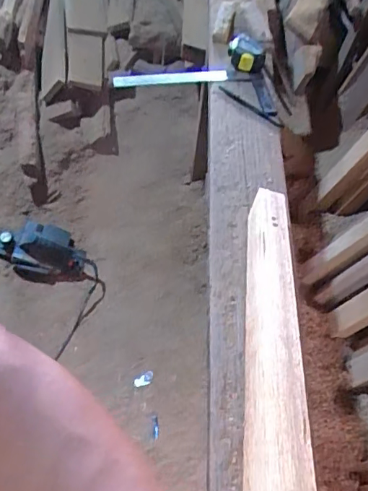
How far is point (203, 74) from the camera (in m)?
0.894
